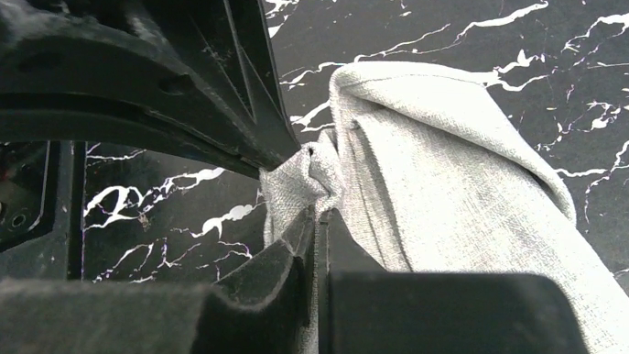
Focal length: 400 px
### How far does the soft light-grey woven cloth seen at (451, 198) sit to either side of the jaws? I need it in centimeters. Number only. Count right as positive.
6.0

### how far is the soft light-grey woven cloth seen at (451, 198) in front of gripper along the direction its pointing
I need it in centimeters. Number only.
2.4

